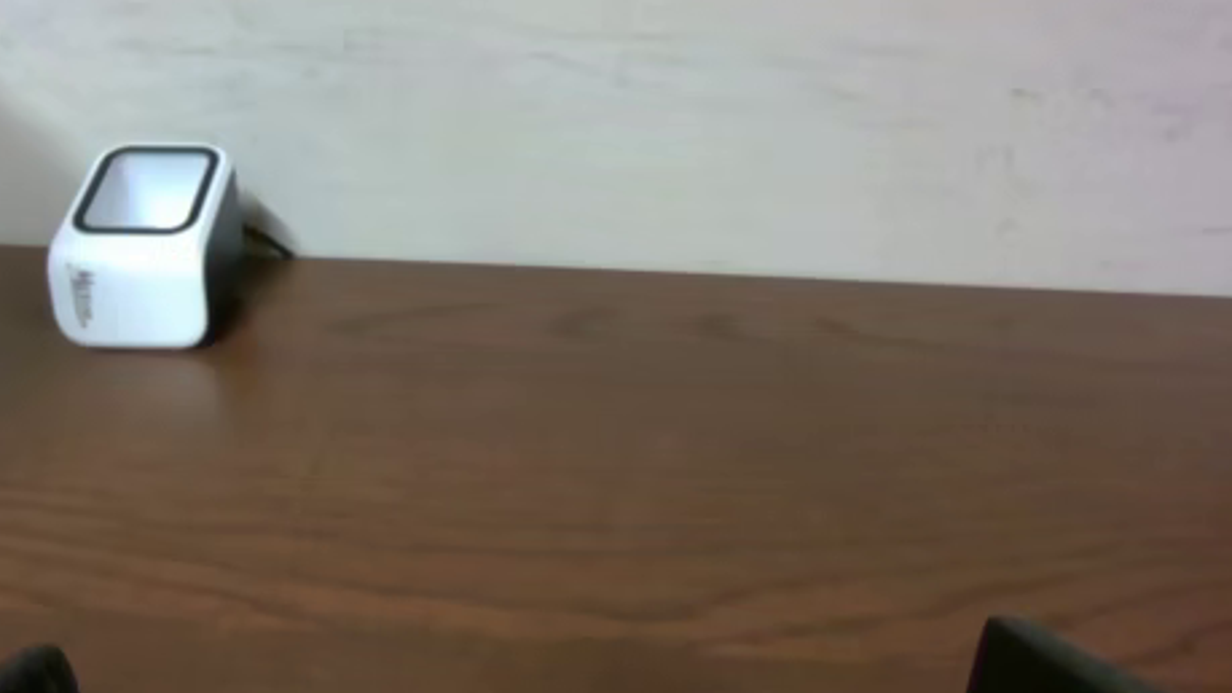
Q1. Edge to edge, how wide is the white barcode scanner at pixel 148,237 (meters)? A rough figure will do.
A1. Around 0.10 meters.

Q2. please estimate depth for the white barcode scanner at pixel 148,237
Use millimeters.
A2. Around 474 millimeters.

